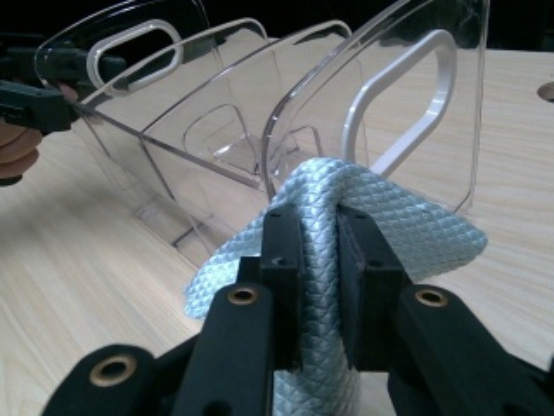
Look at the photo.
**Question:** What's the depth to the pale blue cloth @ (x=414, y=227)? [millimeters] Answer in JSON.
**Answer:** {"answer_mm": 113}

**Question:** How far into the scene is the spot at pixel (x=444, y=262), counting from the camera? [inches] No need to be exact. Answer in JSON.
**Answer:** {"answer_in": 5}

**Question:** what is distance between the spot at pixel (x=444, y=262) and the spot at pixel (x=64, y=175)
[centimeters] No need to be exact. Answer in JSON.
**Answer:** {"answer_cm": 43}

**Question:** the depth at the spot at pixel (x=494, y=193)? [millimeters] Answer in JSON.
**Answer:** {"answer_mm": 258}

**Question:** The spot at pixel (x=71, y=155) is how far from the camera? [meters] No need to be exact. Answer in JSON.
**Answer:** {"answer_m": 0.47}

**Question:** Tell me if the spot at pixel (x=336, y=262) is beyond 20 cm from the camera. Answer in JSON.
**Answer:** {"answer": false}

